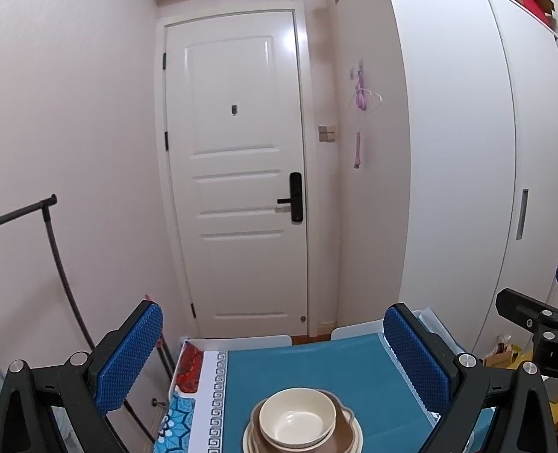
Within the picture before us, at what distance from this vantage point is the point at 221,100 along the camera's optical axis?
1288 millimetres

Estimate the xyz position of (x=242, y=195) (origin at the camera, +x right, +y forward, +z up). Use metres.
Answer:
(-0.201, 1.452, 0.175)

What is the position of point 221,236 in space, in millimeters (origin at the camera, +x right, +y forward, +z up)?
(-337, 1517, -56)

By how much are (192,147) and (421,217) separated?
1.185 metres

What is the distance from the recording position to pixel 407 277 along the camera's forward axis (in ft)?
2.415

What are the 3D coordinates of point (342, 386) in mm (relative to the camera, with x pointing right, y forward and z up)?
(157, 539, -388)

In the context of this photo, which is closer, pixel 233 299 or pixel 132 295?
pixel 132 295

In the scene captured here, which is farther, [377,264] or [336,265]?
[336,265]

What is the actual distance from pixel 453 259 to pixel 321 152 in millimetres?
916

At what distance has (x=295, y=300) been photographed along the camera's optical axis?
1668mm

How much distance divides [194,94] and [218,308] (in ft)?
4.393

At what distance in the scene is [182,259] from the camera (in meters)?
1.541

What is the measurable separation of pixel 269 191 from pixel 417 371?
4.586ft

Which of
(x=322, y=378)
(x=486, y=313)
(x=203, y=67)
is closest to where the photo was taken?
(x=322, y=378)

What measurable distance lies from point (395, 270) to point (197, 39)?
5.003 feet

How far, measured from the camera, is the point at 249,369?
589 millimetres

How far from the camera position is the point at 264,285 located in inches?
63.97

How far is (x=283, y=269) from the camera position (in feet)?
5.241

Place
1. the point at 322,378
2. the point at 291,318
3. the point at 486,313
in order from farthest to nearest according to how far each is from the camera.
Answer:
1. the point at 291,318
2. the point at 486,313
3. the point at 322,378

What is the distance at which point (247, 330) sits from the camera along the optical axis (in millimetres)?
1720

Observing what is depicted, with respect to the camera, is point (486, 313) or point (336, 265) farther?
point (336, 265)

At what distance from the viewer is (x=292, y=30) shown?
1.183 m

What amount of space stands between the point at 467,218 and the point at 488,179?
15.3 centimetres
